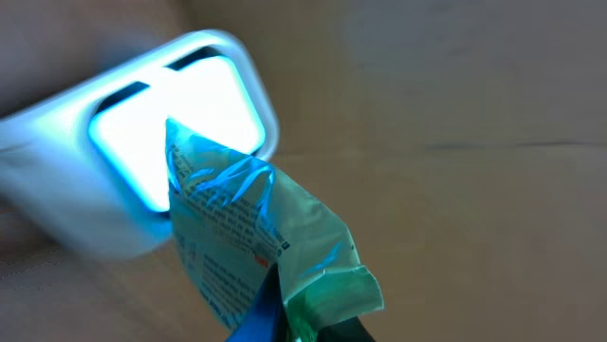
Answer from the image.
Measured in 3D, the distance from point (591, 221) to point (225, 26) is 0.32m.
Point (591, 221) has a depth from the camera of 0.22m.
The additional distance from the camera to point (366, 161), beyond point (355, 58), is 0.05m.
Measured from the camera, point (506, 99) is 0.20m away.
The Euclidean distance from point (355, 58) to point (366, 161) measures 0.09m.
